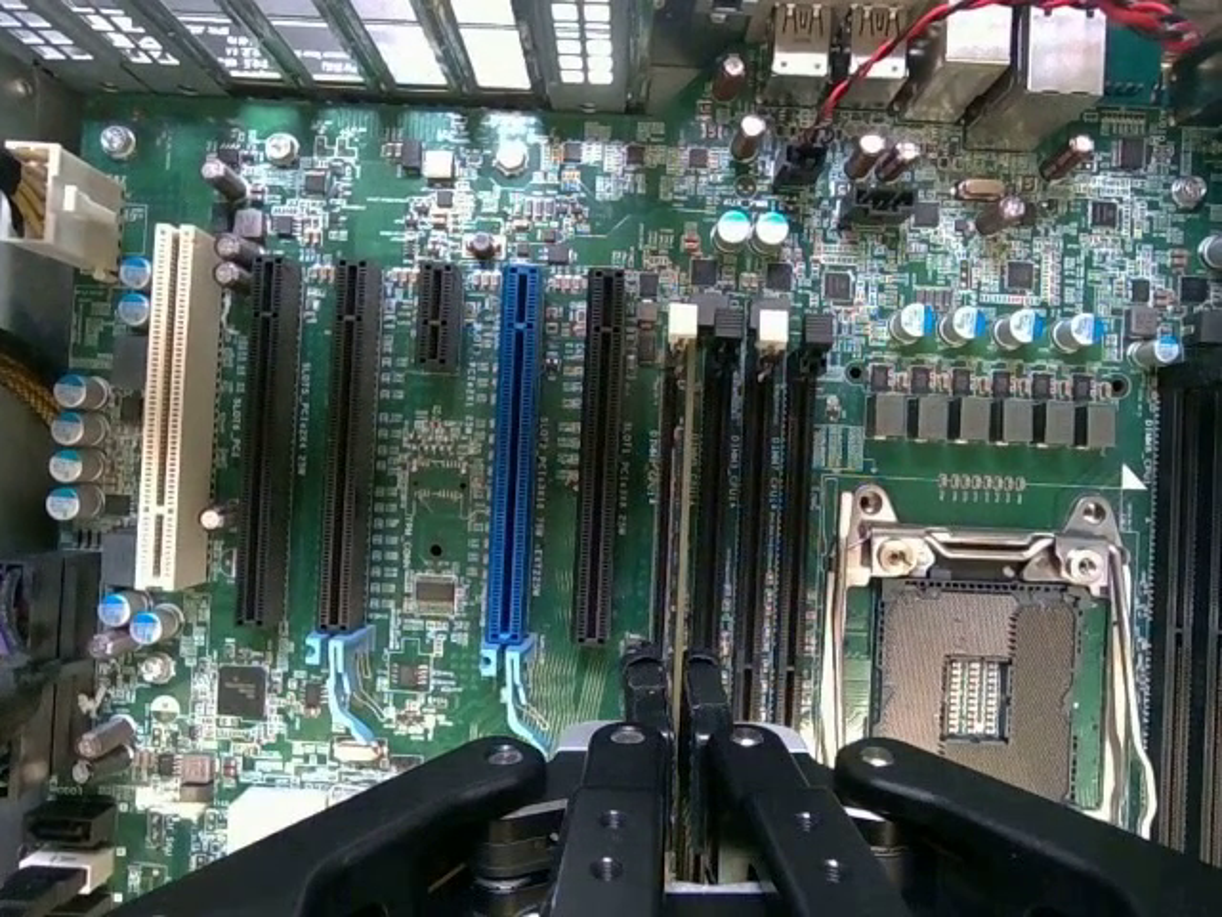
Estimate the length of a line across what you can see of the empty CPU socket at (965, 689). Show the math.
Physical size: about 4.8 cm
Endpoints: (878, 686), (1070, 693)
Apparent size = sqrt((1070 - 878)^2 + (693 - 686)^2) = 192 px
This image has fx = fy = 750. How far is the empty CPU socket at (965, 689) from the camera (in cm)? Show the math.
Depth = focal length * physical size / apparent size = 750 * 4.8 / 192 = 18.8 cm
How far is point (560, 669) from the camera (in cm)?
18.6
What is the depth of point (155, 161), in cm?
18.8
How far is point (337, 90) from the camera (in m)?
0.185
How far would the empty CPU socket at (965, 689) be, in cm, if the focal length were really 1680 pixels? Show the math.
Depth = focal length * physical size / apparent size = 1680 * 4.8 / 192 = 42.0 cm
